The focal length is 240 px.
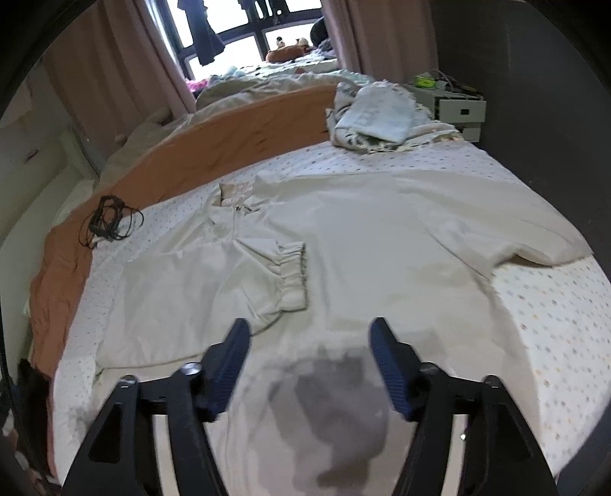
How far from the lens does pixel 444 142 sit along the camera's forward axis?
48.4cm

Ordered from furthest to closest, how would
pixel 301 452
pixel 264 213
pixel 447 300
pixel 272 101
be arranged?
pixel 272 101
pixel 264 213
pixel 447 300
pixel 301 452

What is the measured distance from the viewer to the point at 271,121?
2.041 feet

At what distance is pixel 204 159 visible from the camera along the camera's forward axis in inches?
24.81

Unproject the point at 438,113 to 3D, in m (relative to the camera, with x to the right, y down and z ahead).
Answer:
(0.684, -0.778, 0.905)

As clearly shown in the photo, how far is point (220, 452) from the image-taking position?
8.00 inches

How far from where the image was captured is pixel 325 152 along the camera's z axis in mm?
555

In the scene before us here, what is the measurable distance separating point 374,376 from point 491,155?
1561 millimetres

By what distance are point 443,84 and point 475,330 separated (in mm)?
1397

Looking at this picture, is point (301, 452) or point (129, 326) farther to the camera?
point (129, 326)

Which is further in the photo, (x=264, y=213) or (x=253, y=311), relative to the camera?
(x=264, y=213)

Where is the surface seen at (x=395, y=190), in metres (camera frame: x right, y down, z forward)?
(0.164, -0.132, 0.400)

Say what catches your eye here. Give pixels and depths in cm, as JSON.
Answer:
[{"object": "elastic cuff", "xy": [292, 275], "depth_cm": 31.8}, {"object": "jacket", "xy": [382, 237], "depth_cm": 34.0}]

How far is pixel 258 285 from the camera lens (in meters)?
0.322

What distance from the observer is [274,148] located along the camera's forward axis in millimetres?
649

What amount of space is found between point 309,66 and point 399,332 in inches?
57.74

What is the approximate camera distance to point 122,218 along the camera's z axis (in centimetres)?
60.5

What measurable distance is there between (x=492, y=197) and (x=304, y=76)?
0.736m
